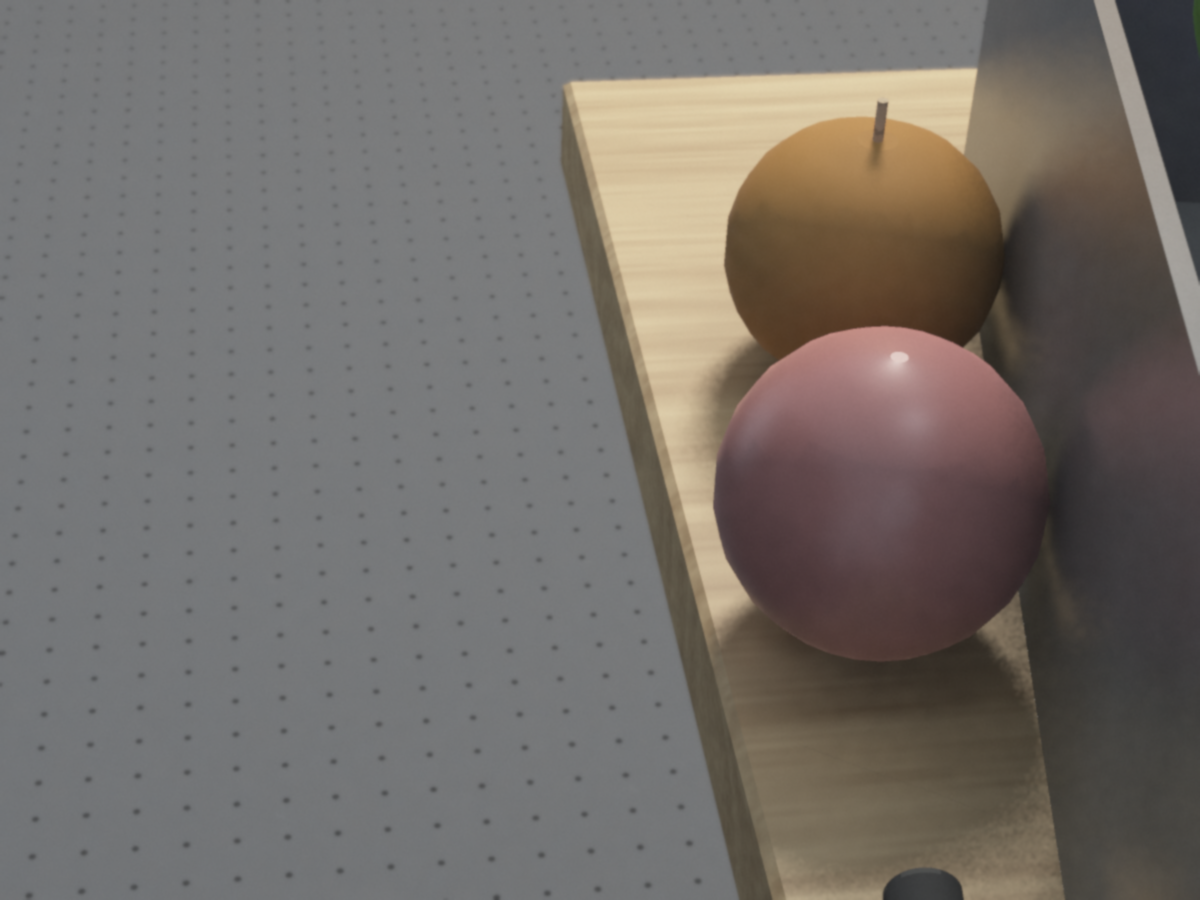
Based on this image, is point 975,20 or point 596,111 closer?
point 596,111

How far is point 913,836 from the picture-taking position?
0.417 meters

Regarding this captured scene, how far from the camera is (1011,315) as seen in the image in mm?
504

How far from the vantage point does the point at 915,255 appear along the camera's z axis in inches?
19.32

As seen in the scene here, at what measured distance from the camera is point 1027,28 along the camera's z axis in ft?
1.659

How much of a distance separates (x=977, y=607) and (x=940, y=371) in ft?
0.150

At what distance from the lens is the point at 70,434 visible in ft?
5.366

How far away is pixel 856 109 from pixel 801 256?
15.7cm

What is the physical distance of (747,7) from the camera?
2.228 metres

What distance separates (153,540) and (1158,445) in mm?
1257

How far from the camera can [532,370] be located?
1.721m

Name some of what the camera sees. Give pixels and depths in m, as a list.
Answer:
- ball [881,493]: 0.412 m

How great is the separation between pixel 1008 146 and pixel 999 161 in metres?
0.012

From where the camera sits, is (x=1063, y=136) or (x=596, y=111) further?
(x=596, y=111)

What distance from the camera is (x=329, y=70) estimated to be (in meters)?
2.092

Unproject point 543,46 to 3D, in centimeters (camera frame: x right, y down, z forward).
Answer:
(-5.5, -39.0, 214.6)

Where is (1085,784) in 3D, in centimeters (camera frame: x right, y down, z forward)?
(8.6, 5.9, 39.4)

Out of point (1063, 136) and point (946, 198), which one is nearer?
point (1063, 136)
